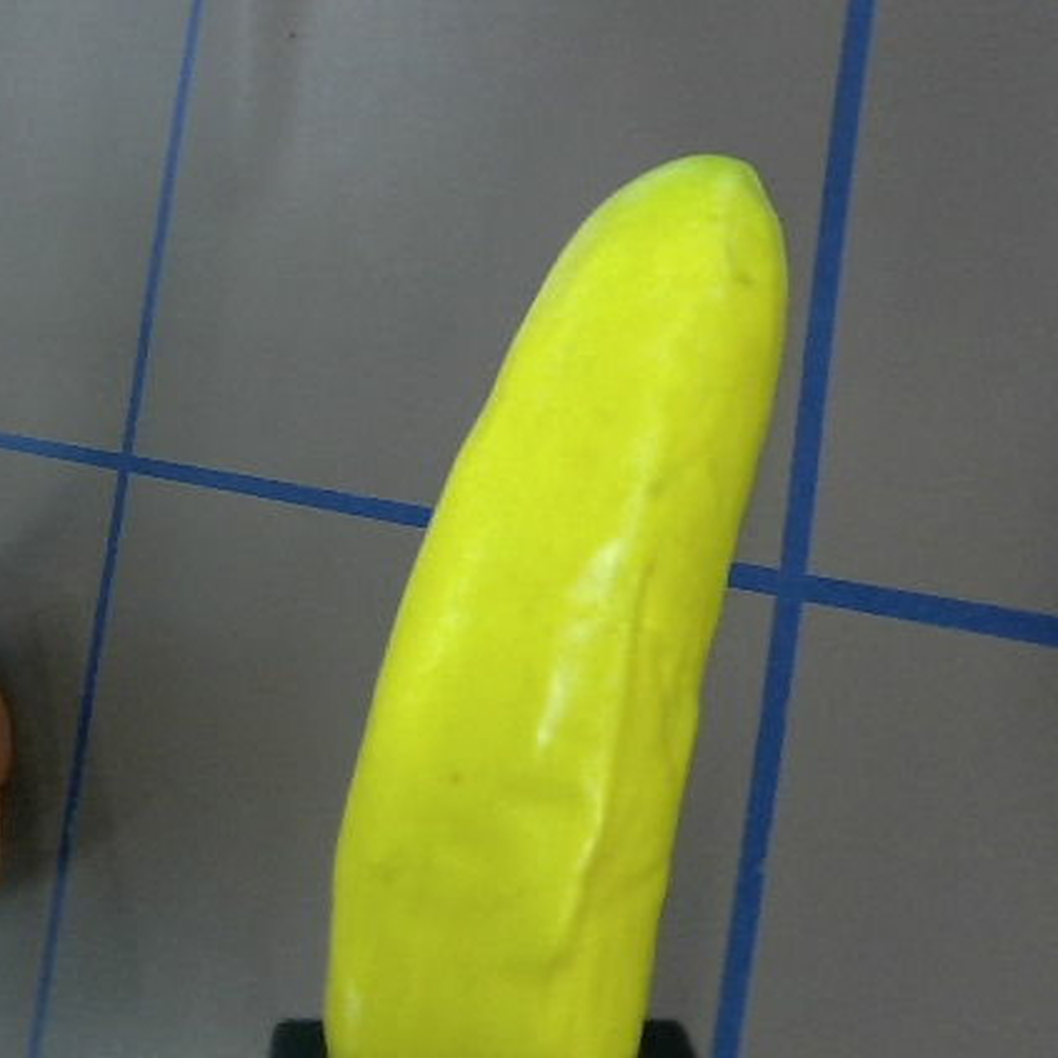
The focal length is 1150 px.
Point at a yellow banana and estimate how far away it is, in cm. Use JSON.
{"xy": [508, 831], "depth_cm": 12.8}
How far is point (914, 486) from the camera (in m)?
0.406
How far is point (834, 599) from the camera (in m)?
0.418
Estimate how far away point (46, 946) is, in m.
0.685
